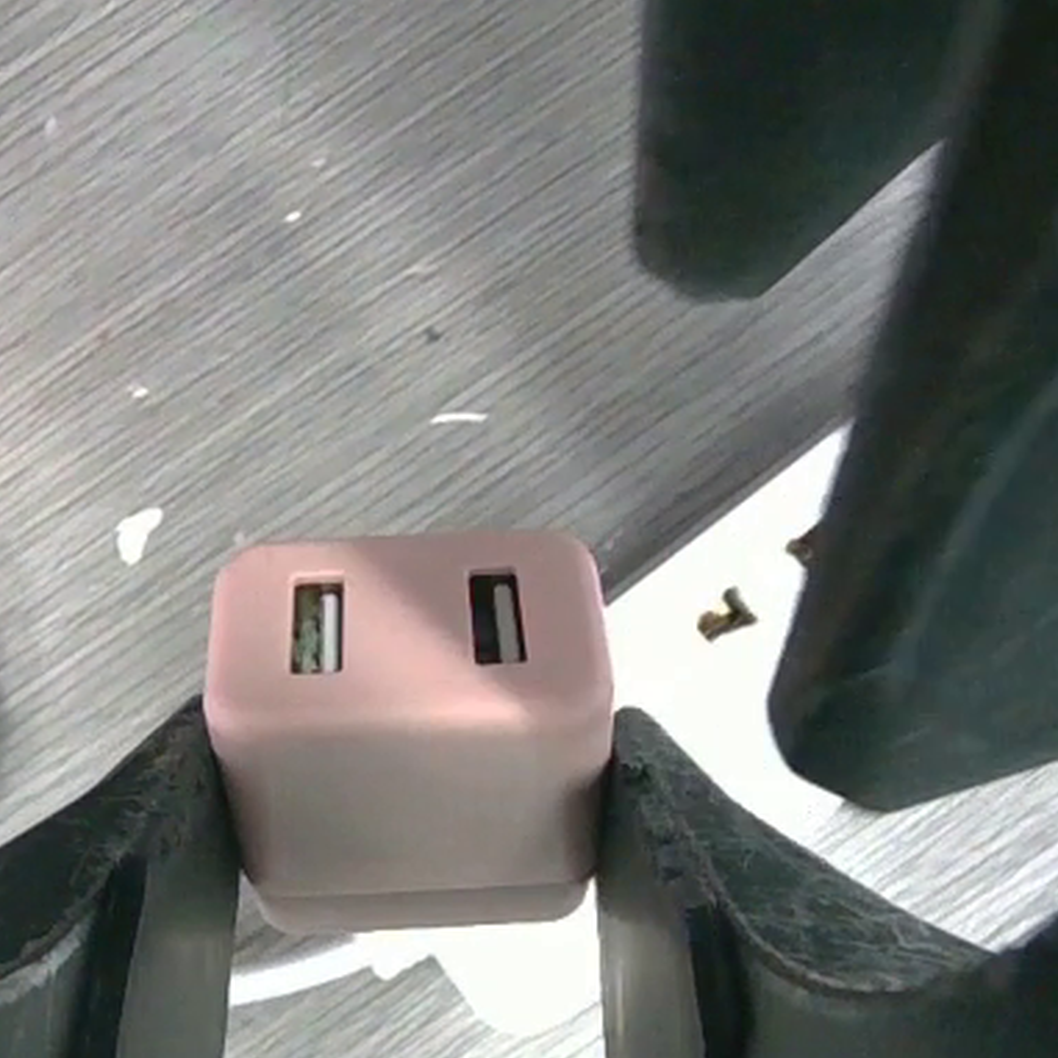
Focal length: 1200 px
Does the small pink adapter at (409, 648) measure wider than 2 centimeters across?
yes
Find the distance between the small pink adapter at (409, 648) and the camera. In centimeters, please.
About 11.7 centimeters from the camera.
